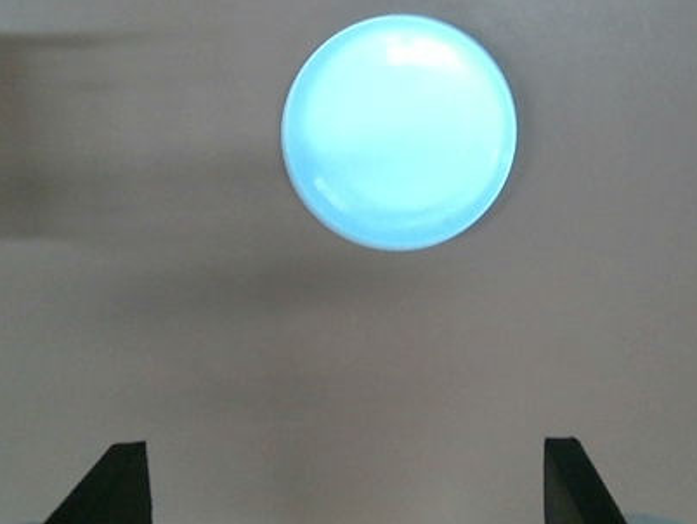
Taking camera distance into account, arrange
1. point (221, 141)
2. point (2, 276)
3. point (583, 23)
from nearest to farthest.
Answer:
1. point (583, 23)
2. point (221, 141)
3. point (2, 276)

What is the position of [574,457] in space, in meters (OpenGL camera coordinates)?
(0.046, -0.039, -0.137)

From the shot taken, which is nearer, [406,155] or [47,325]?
[406,155]

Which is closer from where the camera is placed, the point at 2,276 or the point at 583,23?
the point at 583,23

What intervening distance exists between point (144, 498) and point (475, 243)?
442 millimetres

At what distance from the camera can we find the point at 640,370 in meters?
0.581

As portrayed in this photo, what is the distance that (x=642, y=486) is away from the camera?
0.613 m

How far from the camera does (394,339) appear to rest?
59.7cm

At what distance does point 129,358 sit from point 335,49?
1.093ft

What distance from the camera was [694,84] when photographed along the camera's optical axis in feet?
1.660

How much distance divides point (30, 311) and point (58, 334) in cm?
3.1

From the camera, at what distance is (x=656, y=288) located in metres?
0.558

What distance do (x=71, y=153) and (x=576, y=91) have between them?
0.423m

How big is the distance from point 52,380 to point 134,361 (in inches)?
3.21

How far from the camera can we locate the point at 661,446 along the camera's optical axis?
600 mm

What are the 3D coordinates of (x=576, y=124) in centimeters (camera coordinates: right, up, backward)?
(18.5, 11.2, -52.6)

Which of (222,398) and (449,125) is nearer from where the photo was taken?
(449,125)

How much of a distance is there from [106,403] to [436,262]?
331mm

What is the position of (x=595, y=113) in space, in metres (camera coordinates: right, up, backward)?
(0.200, 0.120, -0.522)

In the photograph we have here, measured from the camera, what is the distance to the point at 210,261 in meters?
0.593

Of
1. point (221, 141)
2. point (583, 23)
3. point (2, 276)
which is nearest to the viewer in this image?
point (583, 23)

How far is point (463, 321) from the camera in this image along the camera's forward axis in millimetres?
585

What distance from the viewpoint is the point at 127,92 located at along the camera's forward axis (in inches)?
21.91
